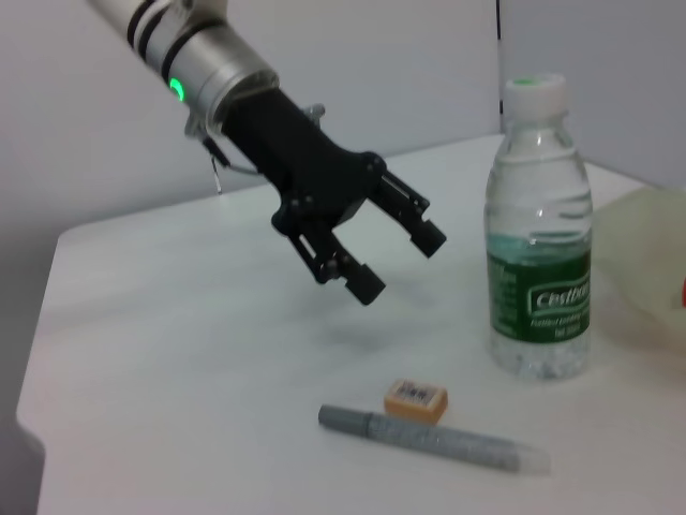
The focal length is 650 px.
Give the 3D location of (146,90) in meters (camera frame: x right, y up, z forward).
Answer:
(-0.244, 0.201, 0.781)

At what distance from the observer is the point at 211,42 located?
39.2 cm

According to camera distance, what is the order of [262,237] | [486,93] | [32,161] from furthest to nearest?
1. [486,93]
2. [32,161]
3. [262,237]

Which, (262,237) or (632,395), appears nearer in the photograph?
(632,395)

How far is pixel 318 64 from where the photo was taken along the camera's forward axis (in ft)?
2.722

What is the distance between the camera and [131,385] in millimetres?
466

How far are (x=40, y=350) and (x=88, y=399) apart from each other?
0.105 meters

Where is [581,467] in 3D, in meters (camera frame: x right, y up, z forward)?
(0.119, -0.108, 0.339)

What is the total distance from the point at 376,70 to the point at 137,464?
2.015 feet

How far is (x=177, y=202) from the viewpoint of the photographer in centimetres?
84.8

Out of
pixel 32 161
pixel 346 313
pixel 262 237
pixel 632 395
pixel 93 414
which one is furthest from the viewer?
pixel 32 161

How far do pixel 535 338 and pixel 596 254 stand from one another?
78 millimetres

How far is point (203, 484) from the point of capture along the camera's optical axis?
1.198ft

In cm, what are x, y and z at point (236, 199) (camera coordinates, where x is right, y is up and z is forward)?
(-14.4, 7.6, 82.1)

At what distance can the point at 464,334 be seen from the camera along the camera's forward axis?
18.45 inches

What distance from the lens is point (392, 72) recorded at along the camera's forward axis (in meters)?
0.859

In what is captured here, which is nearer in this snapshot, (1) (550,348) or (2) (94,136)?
(1) (550,348)

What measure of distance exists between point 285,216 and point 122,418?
0.577 ft

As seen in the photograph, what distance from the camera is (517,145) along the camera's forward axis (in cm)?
35.7

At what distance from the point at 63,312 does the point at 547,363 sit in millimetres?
424

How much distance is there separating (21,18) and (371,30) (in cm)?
40.3

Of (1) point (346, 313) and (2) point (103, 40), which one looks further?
(2) point (103, 40)

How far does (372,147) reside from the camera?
35.13 inches
